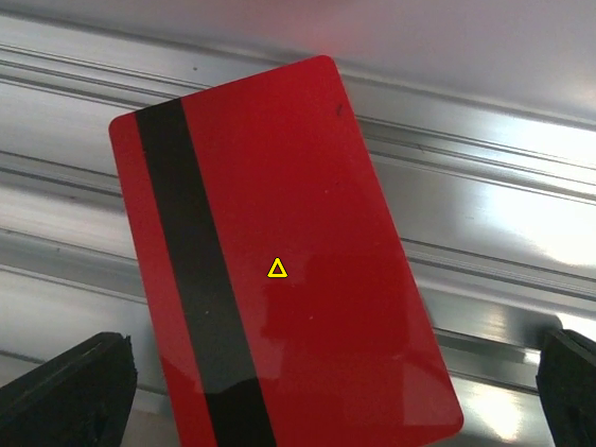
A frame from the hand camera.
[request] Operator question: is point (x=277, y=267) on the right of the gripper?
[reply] no
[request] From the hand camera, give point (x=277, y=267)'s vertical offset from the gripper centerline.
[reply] up by 1.8 cm
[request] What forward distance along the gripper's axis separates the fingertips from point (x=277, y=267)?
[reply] ~0.7 cm
